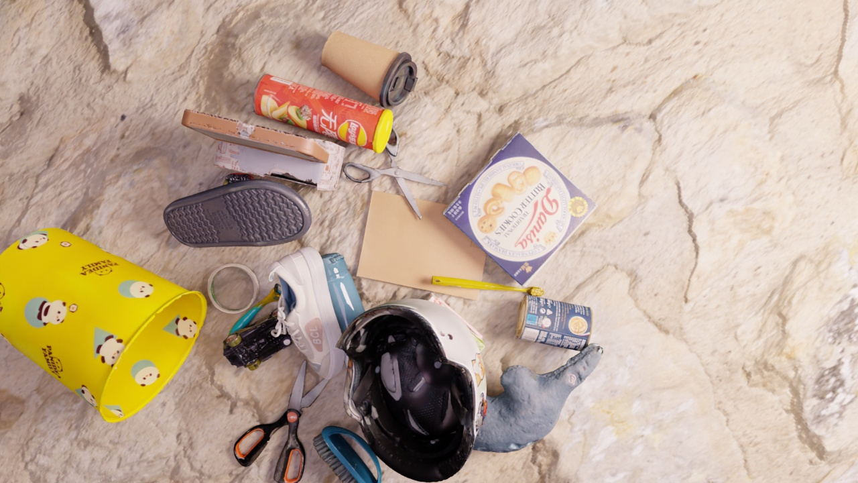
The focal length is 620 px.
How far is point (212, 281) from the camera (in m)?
1.045
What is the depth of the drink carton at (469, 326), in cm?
102.3
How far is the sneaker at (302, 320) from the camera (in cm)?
97.2
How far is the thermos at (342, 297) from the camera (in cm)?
102.5
